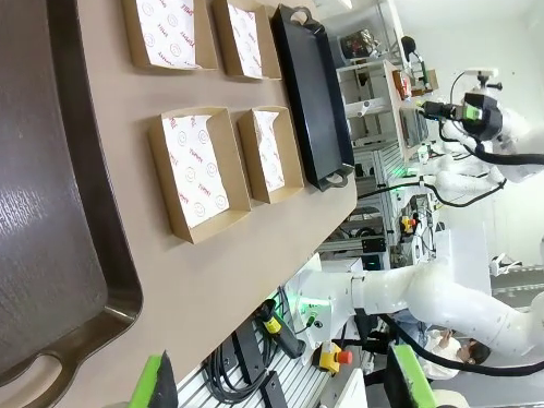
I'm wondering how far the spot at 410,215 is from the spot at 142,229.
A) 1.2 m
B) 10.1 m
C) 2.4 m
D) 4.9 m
C
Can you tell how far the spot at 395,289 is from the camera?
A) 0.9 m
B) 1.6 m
A
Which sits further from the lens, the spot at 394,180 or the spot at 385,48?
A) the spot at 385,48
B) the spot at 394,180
A
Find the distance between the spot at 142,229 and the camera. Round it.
0.4 m.
